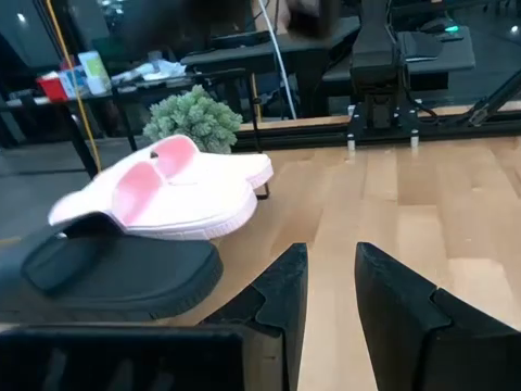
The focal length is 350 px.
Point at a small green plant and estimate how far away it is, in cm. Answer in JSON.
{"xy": [190, 114], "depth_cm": 52.5}
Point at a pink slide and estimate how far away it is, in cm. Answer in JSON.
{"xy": [190, 211], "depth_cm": 37.4}
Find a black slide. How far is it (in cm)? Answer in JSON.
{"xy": [91, 275], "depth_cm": 29.4}
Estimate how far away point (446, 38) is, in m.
1.04
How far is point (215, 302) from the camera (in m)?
0.35
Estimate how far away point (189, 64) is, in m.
1.03
